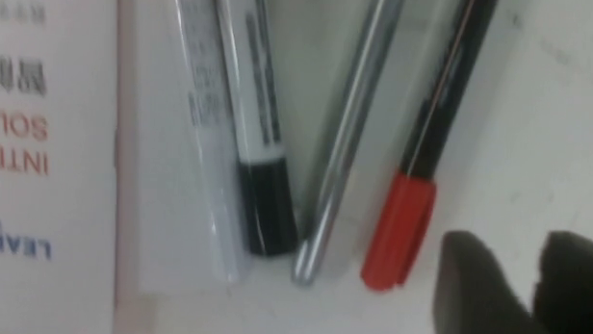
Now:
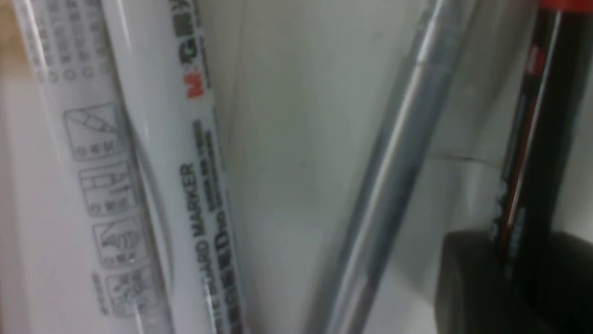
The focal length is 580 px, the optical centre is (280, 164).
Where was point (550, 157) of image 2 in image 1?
[471, 17]
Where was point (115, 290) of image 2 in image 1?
[202, 106]
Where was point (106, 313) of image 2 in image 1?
[196, 123]
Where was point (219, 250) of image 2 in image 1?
[267, 78]
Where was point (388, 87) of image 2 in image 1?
out of view
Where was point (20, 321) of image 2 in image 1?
[129, 154]
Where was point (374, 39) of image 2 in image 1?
out of view
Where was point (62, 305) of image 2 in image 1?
[158, 141]
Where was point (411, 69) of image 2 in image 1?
out of view
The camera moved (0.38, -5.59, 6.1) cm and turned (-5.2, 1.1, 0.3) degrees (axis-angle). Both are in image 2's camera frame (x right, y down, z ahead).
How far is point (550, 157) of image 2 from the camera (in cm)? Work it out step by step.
In image 1: (471, 17)
Lens distortion: small
Corrected for the turn = (471, 17) rotated by (5.2, -1.1, -0.3) degrees = (463, -40)
Disparity in y = -40 − 157 = -197 px
Pixels from centre = -40 − 164 = -204 px
Depth = (focal length × move down − pixels from centre × move ahead) ÷ disparity = (580 × (-5.59) − (-204) × 6.1) ÷ (-197) = (-3242.2 − (-1244.4)) ÷ (-197) = -1997.8 ÷ (-197) = 10.1 cm
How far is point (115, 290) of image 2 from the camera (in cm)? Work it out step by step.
In image 1: (202, 106)
Lens distortion: small
Corrected for the turn = (202, 106) rotated by (5.2, -1.1, -0.3) degrees = (189, 52)
Disparity in y = 52 − 290 = -238 px
Pixels from centre = 52 − 164 = -112 px
Depth = (focal length × move down − pixels from centre × move ahead) ÷ disparity = (580 × (-5.59) − (-112) × 6.1) ÷ (-238) = (-3242.2 − (-683.2)) ÷ (-238) = -2559 ÷ (-238) = 10.8 cm
